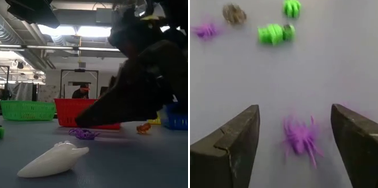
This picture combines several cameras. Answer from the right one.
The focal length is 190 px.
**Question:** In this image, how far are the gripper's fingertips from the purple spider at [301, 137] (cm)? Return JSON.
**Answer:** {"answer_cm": 2.0}

